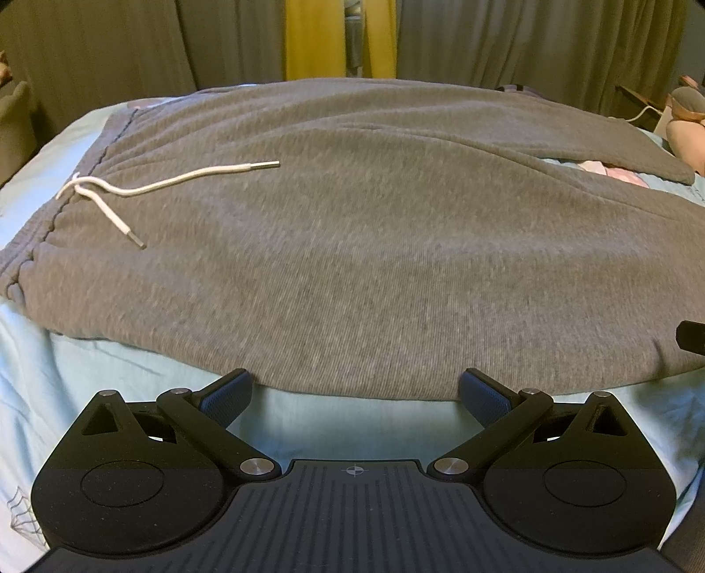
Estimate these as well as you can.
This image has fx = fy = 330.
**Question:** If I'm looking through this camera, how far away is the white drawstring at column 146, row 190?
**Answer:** about 20.6 cm

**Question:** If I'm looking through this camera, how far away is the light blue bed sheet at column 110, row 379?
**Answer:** about 15.7 cm

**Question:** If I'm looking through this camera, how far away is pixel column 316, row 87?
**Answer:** about 38.8 cm

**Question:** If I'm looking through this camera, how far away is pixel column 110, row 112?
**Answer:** about 44.2 cm

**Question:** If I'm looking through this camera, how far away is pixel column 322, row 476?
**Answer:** about 5.9 cm

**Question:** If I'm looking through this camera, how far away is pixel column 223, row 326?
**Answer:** about 16.0 cm

